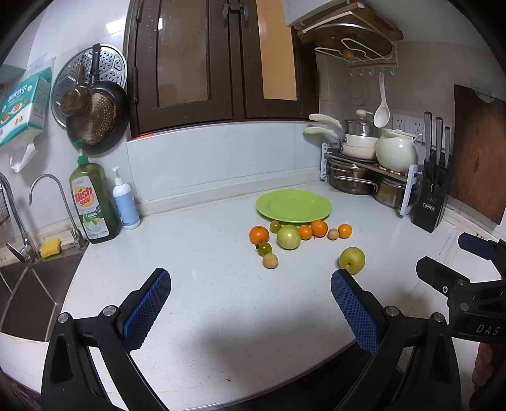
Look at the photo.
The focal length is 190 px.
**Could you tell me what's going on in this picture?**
Black robotic grippers reach over a white kitchen counter where a plate and several small fruits sit between a sink and some cookware.

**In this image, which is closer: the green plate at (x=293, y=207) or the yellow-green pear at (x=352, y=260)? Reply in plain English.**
Of the green plate at (x=293, y=207) and the yellow-green pear at (x=352, y=260), the lower depth value goes to the yellow-green pear.

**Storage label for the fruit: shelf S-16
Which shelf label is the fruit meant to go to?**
S-16

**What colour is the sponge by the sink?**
The sponge is yellow.

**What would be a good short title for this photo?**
Robot grippers at a kitchen counter

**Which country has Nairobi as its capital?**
Kenya

